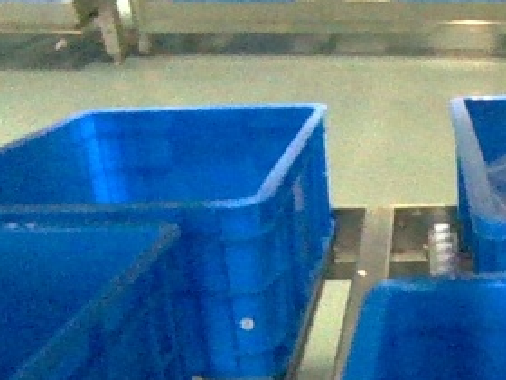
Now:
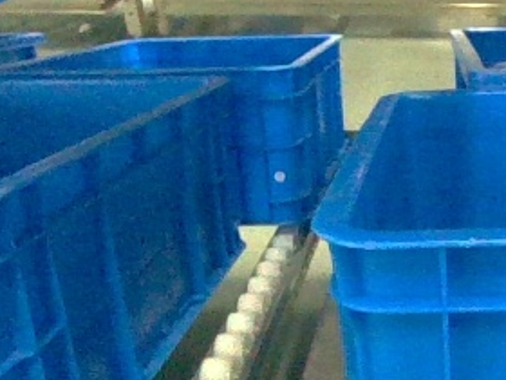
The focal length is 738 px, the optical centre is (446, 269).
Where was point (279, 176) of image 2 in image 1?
[246, 323]
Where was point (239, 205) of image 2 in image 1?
[199, 359]
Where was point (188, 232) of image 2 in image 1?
out of view
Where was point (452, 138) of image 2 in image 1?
[459, 337]
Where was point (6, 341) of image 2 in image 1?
out of view
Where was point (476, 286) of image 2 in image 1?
out of view
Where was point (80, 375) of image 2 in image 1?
out of view
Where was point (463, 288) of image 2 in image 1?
out of view
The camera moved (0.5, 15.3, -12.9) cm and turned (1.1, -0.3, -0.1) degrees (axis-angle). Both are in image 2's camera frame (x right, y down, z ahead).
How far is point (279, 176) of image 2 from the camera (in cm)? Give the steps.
Same point in image 1: (246, 323)
Lens distortion: small
With the camera's turn undone = (246, 323) rotated by (-1.1, 0.3, 0.1) degrees = (250, 337)
Disparity in y = 337 - 176 = 161 px
Pixels from centre = 337 - 269 = 68 px
Depth = (focal length * move down - pixels from centre * move ahead) / disparity = (738 * 15.3 - 68 * (-12.9)) / 161 = (11291.4 - (-877.2)) / 161 = 12168.6 / 161 = 75.6 cm
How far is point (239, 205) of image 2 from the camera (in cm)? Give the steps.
Same point in image 1: (199, 359)
Lens distortion: small
With the camera's turn undone = (199, 359) rotated by (-1.1, 0.3, 0.1) degrees = (203, 373)
Disparity in y = 373 - 205 = 168 px
Pixels from centre = 373 - 269 = 104 px
Depth = (focal length * move down - pixels from centre * move ahead) / disparity = (738 * 15.3 - 104 * (-12.9)) / 168 = (11291.4 - (-1341.6)) / 168 = 12633 / 168 = 75.2 cm
